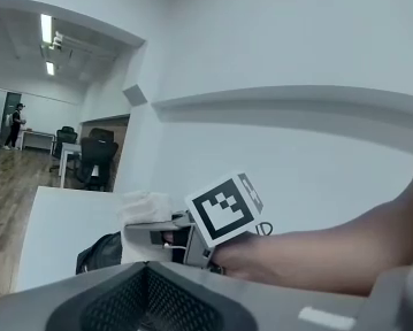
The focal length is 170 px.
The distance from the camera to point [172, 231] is 0.22 m.
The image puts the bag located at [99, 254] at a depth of 0.30 m.
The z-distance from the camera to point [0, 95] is 2.57 m.
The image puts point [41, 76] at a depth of 3.40 m.
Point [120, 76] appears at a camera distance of 2.65 m.
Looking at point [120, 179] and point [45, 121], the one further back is point [45, 121].
